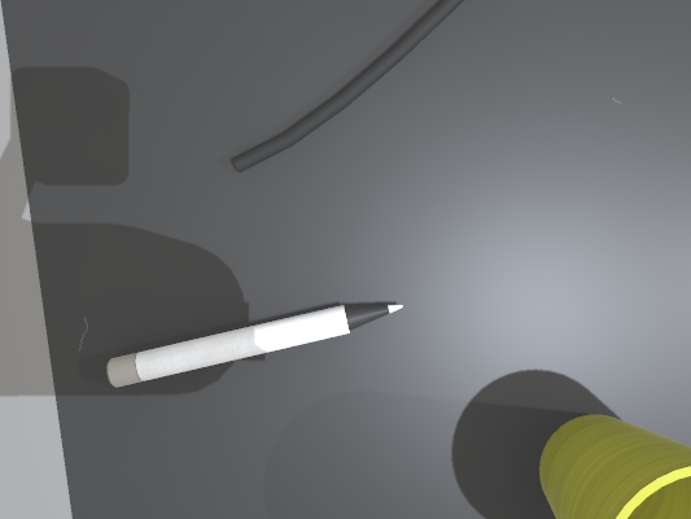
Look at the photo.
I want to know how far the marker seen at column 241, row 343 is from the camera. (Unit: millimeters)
258
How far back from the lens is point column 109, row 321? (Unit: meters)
0.269
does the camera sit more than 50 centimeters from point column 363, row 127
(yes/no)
No.
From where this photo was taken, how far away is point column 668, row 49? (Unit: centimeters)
26.7
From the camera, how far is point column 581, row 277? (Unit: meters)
0.271
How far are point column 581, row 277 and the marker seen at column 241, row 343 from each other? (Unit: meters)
0.150
